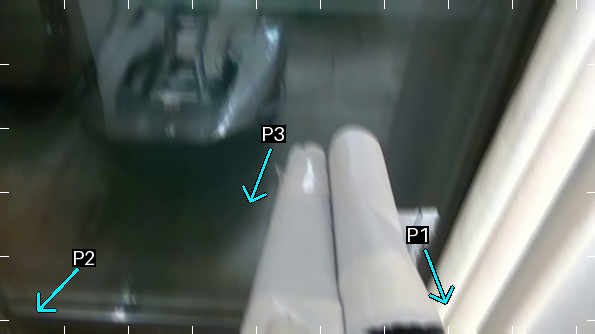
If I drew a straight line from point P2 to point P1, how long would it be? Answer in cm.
83.4 cm.
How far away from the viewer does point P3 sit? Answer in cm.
80.8 cm.
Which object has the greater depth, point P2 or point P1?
Point P2.
